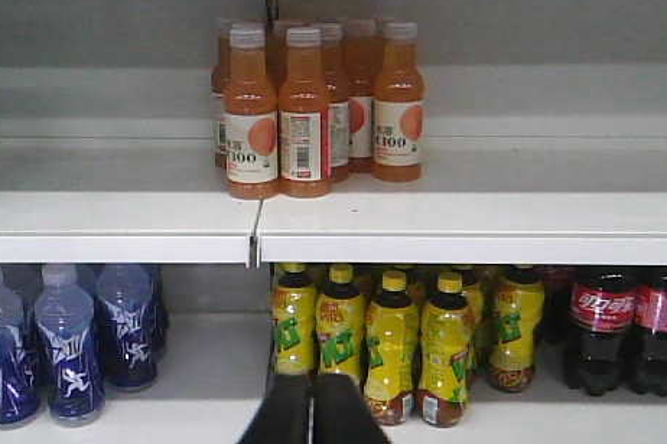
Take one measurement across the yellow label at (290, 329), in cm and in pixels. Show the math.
Actual size ≈ 5.3 cm
Edges: (275, 330), (314, 329)
Size in pixels = √((314 - 275)² + (330 - 329)²) = 39 px
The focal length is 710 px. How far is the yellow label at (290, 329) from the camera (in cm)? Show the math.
Distance from the camera = focal length × actual size / size in pixels = 710 × 5.3 / 39 = 96.5 cm
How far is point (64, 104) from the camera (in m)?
1.069
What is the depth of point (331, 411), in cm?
10.1
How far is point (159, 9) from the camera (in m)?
1.018
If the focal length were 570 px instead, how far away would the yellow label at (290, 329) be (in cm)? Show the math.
Distance from the camera = focal length × actual size / size in pixels = 570 × 5.3 / 39 = 77.5 cm
